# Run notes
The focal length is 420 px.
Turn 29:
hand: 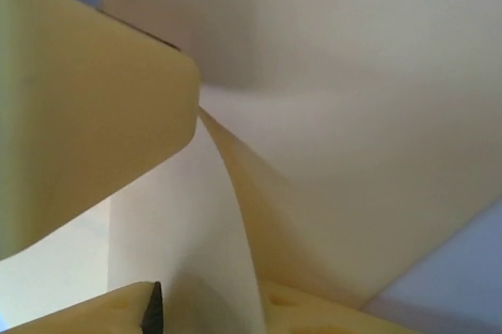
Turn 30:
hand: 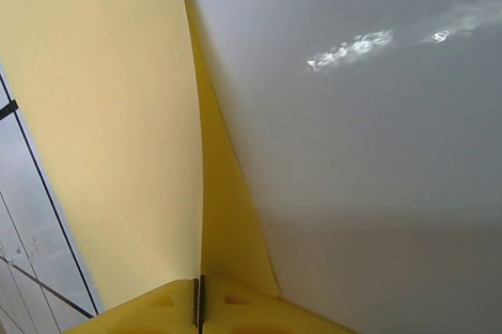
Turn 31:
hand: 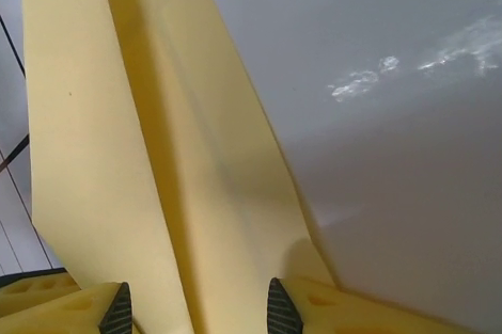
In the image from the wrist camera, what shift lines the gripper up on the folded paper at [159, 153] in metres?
Left: 0.011 m, then up: 0.017 m

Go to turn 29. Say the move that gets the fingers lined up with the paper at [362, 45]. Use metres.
Right: 0.029 m, then up: 0.055 m

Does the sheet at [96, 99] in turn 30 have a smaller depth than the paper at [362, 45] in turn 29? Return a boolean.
False

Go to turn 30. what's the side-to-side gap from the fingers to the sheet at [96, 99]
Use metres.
Left: 0.026 m

